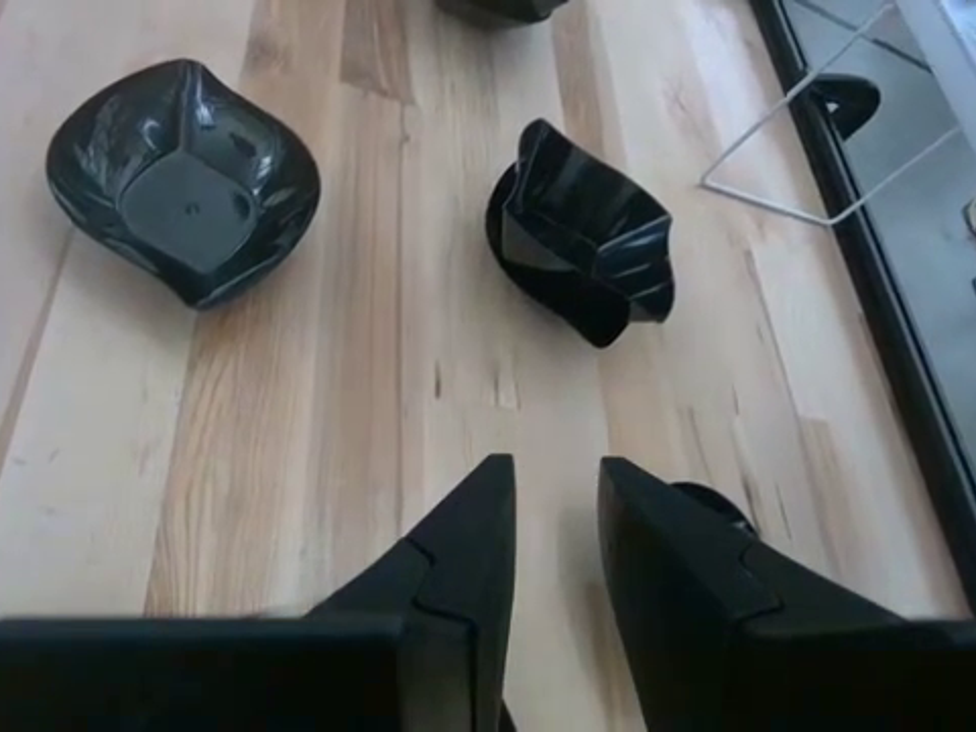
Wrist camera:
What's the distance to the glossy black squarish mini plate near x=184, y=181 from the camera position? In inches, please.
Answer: Roughly 9.7 inches.
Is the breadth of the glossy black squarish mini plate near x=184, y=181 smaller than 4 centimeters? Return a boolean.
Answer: False
